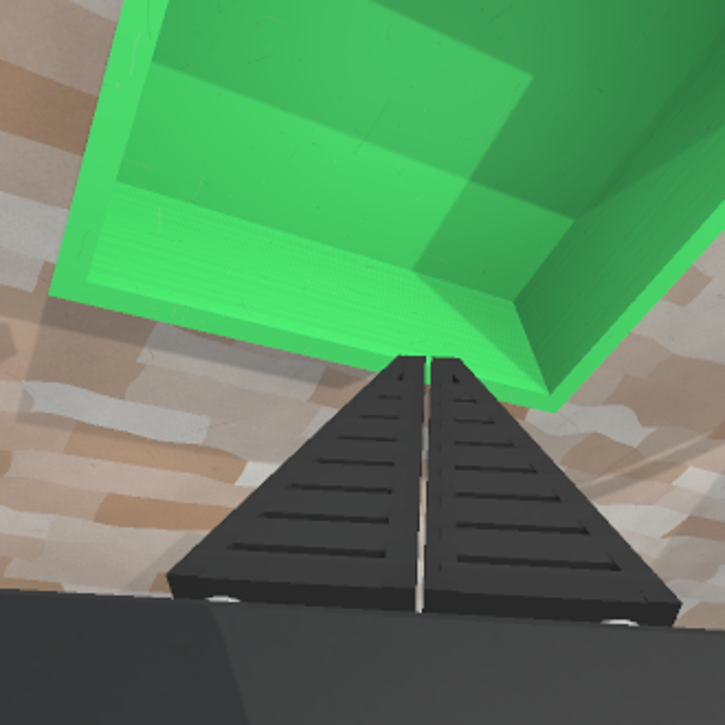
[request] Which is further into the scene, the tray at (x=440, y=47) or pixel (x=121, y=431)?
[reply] That would be pixel (x=121, y=431).
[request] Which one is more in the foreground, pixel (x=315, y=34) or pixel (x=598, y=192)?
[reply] Pixel (x=315, y=34), I think.
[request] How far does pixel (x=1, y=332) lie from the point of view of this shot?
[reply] Depth: 17.8 cm.
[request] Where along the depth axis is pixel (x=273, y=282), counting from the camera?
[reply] Depth: 14.7 cm.
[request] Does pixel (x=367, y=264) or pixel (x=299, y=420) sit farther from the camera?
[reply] Pixel (x=299, y=420) is further away.
